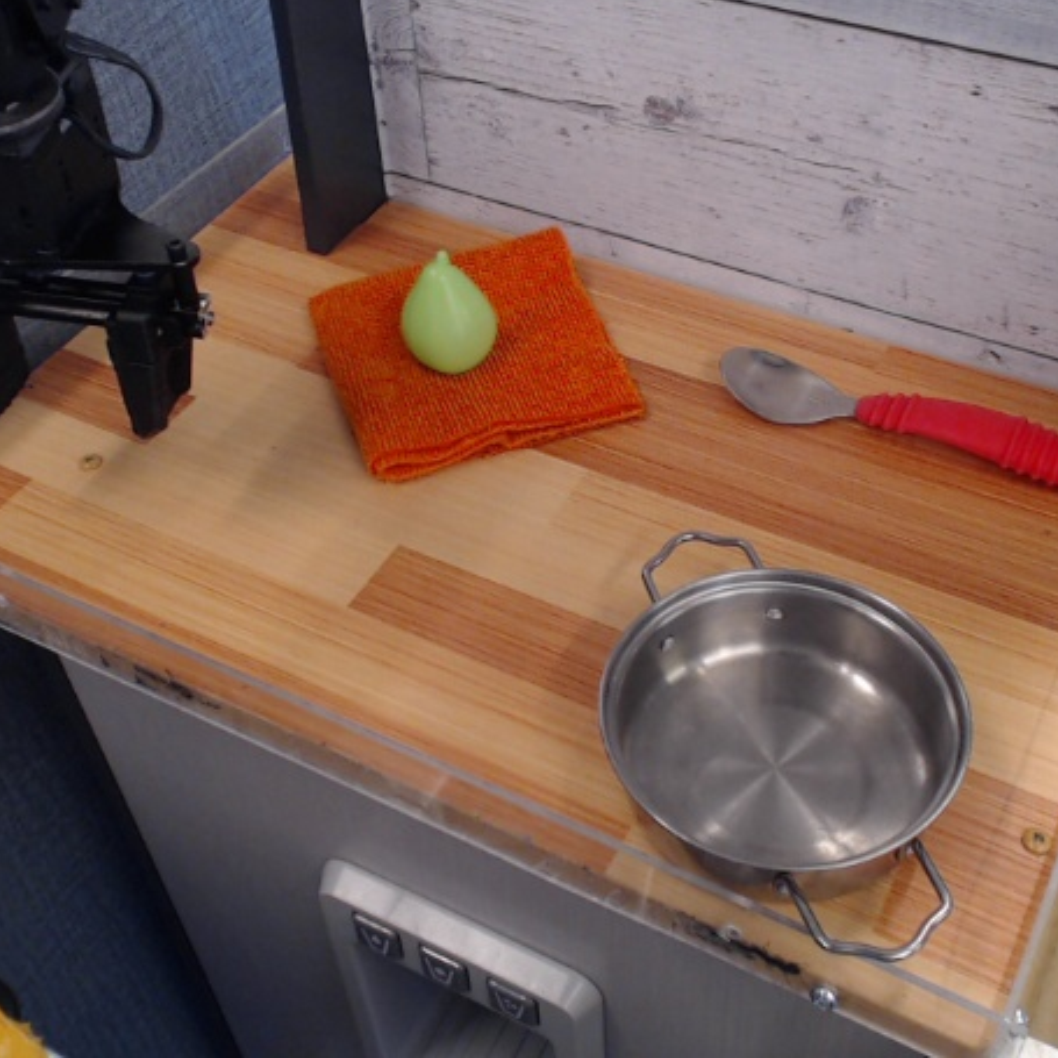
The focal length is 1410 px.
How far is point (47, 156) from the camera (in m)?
0.39
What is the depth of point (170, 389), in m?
0.46
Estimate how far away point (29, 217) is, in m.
0.40
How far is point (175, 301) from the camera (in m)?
0.42
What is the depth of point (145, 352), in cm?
42.3
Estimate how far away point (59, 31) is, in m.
0.38
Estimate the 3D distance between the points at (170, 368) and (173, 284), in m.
0.04
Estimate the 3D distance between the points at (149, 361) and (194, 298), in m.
0.02
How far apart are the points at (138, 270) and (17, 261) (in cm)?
3.4
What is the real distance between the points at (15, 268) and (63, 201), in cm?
2.4
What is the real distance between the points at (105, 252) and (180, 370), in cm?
5.7
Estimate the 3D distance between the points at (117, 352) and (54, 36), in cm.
9.2
